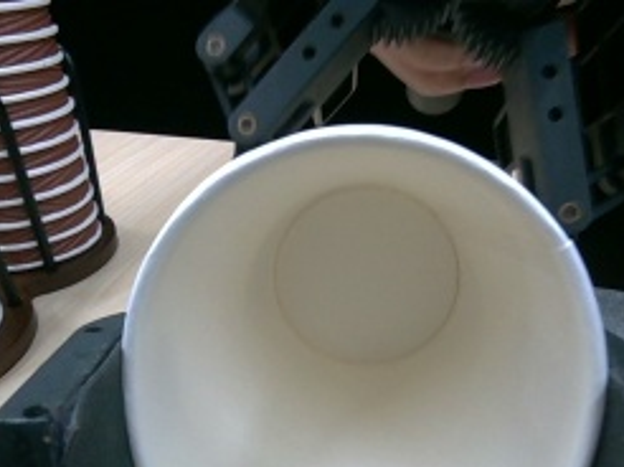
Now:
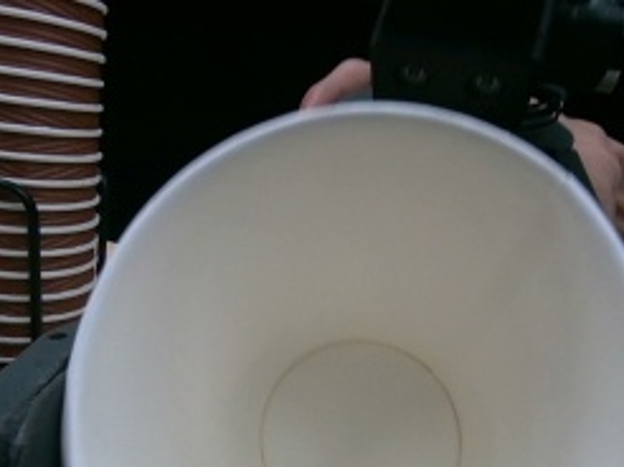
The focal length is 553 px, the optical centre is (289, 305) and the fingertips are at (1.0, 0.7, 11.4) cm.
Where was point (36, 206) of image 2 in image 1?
[1, 100]
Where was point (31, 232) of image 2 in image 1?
[4, 131]
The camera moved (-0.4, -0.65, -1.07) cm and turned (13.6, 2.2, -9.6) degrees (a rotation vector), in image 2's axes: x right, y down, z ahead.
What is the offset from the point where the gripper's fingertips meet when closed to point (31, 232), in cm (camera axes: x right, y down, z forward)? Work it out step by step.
Same point in image 1: (4, 131)
Lens distortion: small
Without the rotation = (4, 131) rotated by (-13.6, -2.2, 9.6) degrees = (14, 221)
Parallax in x = 14 - 31 = -17 px
Pixels from centre = 14 - 289 = -275 px
Depth = (focal length * move right - pixels from centre * move ahead) / parallax = (553 * (-0.4) - (-275) * (-1.07)) / (-17) = (-221.2 - 294.25) / (-17) = -515.45 / (-17) = 30.3 cm
Right of the camera = (x - centre x) * depth / focal length = (31 - 289) * 30.3 / 553 = -14.1 cm
Down from the camera = (y - centre y) * depth / focal length = (232 - 305) * 30.3 / 553 = -4.0 cm
From the fingertips = (right, down, depth) - fingertips = (-14.1, -4.0, 30.3) - (1.0, 0.7, 11.4) = (-15.1, -4.7, 18.9) cm
Between the fingers? no
